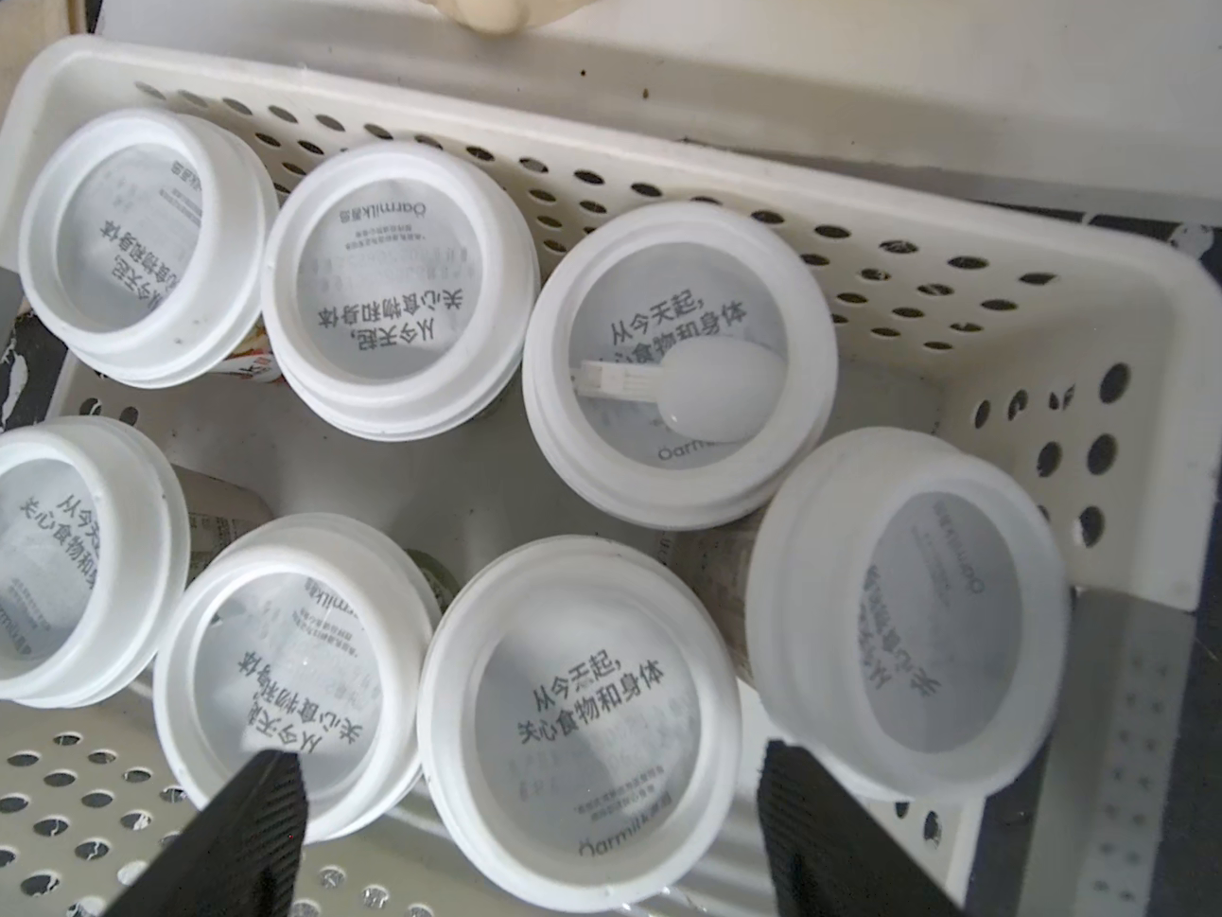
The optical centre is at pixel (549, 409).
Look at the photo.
How is the yogurt jar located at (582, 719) positioned relative to the camera? Give its x, y, z in cm, where the axes are x right, y down, z forward.
(1.1, 6.2, 14.0)
